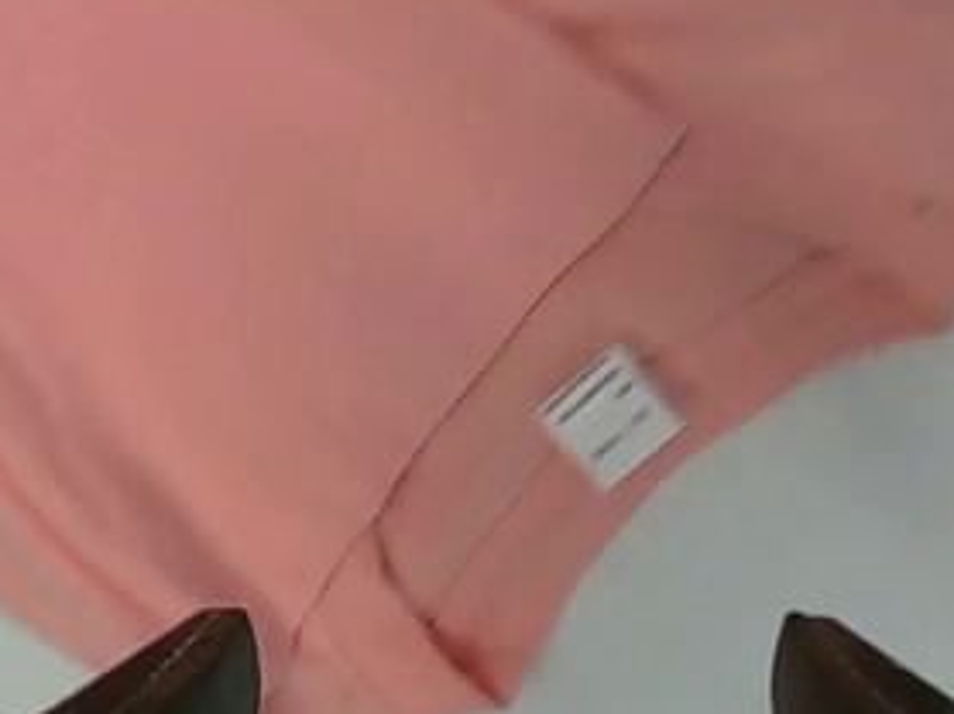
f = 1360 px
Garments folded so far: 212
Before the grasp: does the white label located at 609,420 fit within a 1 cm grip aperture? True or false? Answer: false
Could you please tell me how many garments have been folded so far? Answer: 212 garments
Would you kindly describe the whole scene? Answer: A pinkish-orange piece of fabric, possibly a garment, lies on a pale grey surface, with some folds and seams visible. A white tag with dark printed marks sits near its edge. Two dark gripper tips show at the bottom of the view.
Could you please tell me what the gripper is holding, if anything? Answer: Nothing; it appears empty.
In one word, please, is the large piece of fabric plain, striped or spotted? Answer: Plain
